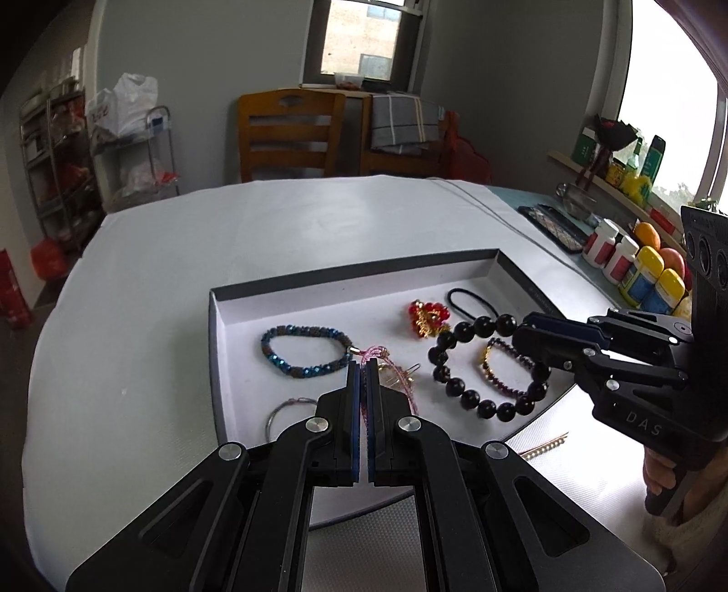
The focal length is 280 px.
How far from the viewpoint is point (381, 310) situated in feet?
0.812

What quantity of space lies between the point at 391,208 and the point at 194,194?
0.329 m

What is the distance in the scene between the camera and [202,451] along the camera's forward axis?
13.9 centimetres

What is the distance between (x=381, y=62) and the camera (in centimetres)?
93.3

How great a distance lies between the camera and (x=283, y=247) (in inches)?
11.90

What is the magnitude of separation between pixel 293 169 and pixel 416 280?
0.988 m

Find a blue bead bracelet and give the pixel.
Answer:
[302, 350]

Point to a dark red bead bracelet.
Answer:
[508, 373]

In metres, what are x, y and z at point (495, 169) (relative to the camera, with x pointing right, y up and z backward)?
(0.592, 0.591, -1.062)

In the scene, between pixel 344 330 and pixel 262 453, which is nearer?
pixel 262 453

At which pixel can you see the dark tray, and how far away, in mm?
[355, 273], 231 mm

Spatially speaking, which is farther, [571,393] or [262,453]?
[571,393]

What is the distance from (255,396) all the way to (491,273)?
0.898 feet

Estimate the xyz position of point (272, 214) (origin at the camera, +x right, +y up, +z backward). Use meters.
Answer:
(-0.124, 0.118, -0.354)

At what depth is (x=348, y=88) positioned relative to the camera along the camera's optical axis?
0.904 meters

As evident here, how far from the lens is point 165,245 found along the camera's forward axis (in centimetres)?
28.1

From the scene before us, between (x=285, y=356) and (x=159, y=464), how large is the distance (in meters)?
0.126

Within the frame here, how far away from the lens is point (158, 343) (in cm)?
18.8

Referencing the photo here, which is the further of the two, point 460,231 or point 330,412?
point 460,231

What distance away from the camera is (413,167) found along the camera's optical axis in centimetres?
106.7

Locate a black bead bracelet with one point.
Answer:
[473,396]
